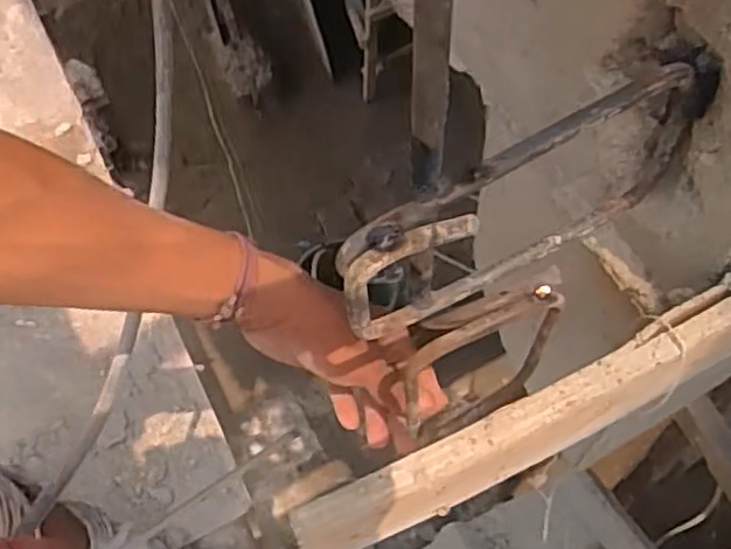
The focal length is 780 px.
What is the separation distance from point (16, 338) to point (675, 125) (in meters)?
1.167

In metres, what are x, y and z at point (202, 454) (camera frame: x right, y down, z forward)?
(-0.238, 0.263, 1.133)

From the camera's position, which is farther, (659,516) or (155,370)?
(659,516)

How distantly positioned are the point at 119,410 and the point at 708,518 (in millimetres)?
1142

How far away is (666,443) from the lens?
179.0 cm

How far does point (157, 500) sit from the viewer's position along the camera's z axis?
1.099m

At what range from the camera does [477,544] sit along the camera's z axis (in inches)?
55.39

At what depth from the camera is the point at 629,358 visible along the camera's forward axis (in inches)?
11.39

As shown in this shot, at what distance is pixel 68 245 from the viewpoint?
344 millimetres

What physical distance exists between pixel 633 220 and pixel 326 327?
0.191m

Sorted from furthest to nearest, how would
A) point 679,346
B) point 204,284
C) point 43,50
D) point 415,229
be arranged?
point 43,50 → point 204,284 → point 679,346 → point 415,229

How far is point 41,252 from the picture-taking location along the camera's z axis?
0.338 meters

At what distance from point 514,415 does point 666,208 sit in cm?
12.1

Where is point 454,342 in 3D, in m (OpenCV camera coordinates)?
(0.043, 0.033, 0.370)

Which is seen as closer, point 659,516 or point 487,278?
point 487,278

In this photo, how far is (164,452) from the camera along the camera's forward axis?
1133 mm

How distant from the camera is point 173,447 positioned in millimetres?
1137

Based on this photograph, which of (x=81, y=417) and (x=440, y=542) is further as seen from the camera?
(x=440, y=542)

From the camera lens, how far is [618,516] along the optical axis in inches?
54.57

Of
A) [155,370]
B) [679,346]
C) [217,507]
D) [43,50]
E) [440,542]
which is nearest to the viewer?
[679,346]

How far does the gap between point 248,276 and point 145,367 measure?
840 mm

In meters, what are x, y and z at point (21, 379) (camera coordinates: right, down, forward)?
(-0.535, 0.162, 1.206)

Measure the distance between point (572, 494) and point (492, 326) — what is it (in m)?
1.153
